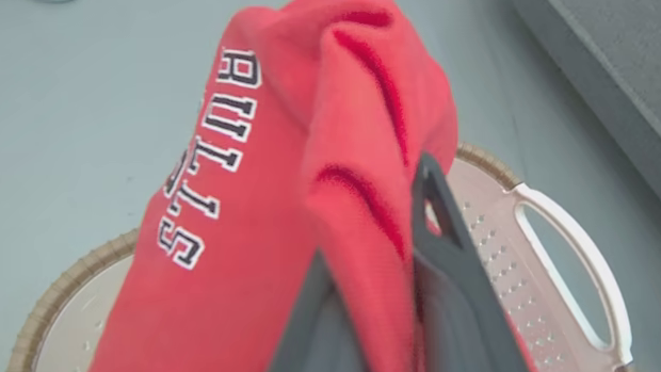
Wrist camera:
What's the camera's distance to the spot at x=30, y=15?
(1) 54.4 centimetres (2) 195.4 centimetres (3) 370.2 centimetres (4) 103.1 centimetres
1
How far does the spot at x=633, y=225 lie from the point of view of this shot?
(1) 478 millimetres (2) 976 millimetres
1
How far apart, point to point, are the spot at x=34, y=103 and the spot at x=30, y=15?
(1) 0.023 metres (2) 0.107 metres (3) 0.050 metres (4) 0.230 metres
2
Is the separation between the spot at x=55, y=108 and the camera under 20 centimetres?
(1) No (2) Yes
1
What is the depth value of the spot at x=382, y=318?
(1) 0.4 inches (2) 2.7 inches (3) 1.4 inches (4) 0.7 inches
2
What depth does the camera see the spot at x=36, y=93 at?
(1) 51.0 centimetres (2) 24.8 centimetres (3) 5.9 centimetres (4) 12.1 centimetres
1
